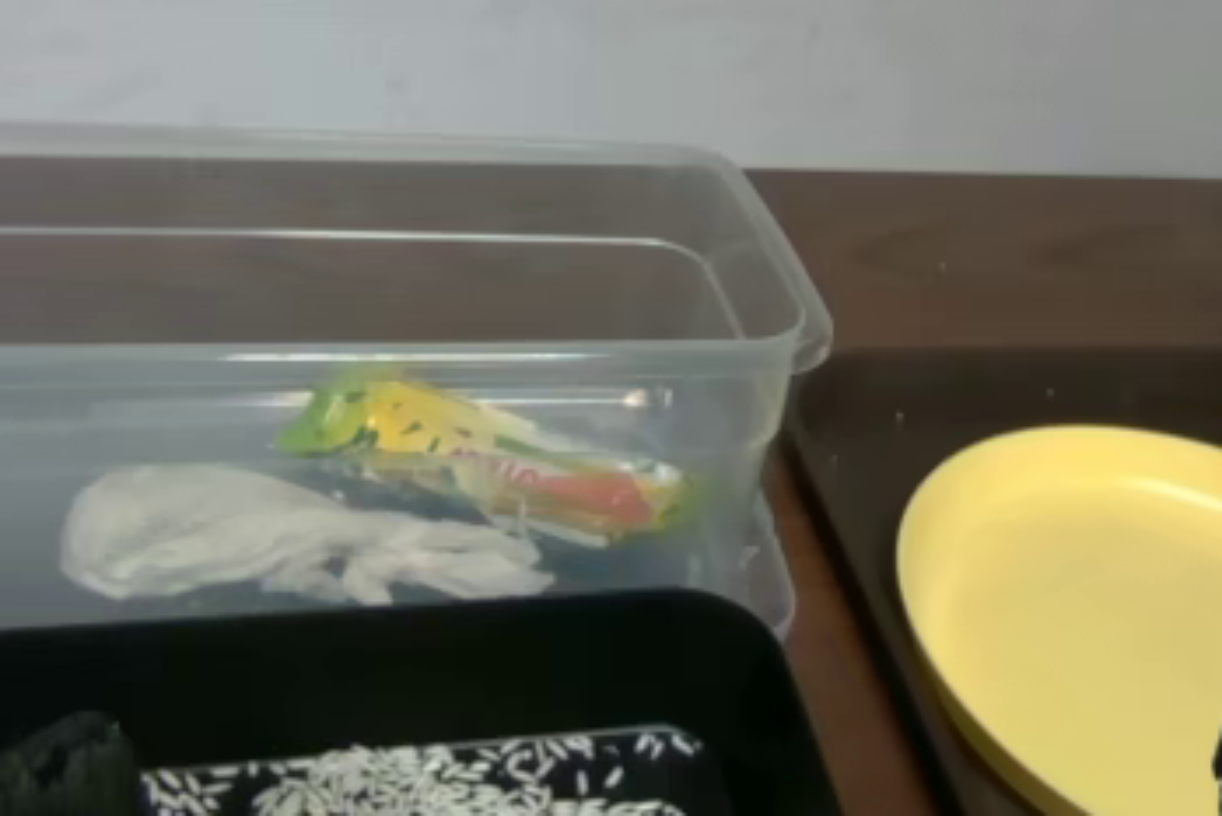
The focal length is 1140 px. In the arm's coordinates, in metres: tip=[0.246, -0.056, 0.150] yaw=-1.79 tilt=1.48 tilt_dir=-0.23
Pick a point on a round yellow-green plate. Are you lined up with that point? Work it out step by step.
Round yellow-green plate: pixel (1143, 583)
Where the gripper would land if lowered straight down: below the image
Offset right in the image ≈ 0.172 m
Offset up in the image ≈ 0.208 m
Image right, in the arm's axes = (cos(yaw), sin(yaw)) = (cos(-1.79), sin(-1.79)) = (-0.217, -0.976)
Image up, in the arm's axes = (-sin(yaw), cos(yaw)) = (0.976, -0.217)
Move = offset right × image right + offset up × image up = 0.172 × (-0.217, -0.976) + 0.208 × (0.976, -0.217) = (0.166, -0.213) m
Goal = tip + move = (0.246, -0.056) + (0.166, -0.213) = (0.412, -0.269) m
Length of the move = √(0.166² + (-0.213)²) = 0.270 m
Lined up (within 0.02 m)? 0.270 ≥ 0.02, so no
